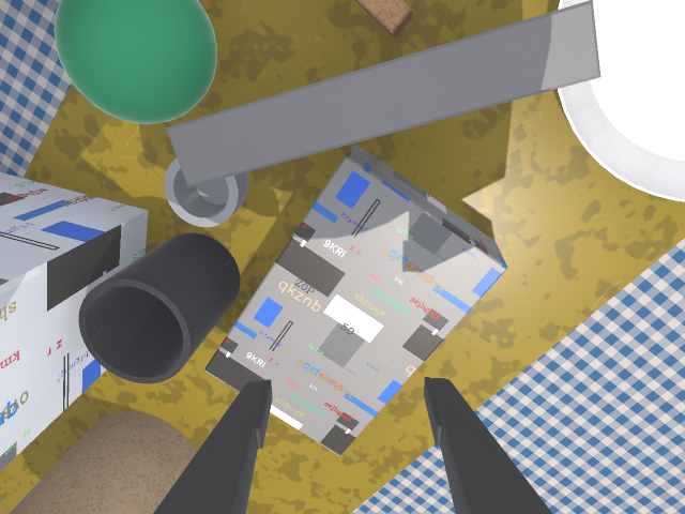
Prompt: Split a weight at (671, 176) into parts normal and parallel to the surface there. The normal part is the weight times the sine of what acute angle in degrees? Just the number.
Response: 53

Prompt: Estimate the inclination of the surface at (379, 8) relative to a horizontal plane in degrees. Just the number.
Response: 1

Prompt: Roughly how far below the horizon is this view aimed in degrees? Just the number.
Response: 68

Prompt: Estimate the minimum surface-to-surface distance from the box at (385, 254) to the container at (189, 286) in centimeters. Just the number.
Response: 0.7

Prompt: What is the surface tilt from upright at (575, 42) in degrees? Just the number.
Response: 90

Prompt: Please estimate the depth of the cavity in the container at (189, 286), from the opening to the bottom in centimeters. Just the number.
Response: 5.4

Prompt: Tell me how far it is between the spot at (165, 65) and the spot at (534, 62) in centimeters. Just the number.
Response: 12.0

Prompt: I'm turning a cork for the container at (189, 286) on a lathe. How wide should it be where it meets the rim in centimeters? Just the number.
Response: 4.1

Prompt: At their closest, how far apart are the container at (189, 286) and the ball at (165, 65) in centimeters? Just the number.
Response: 5.5

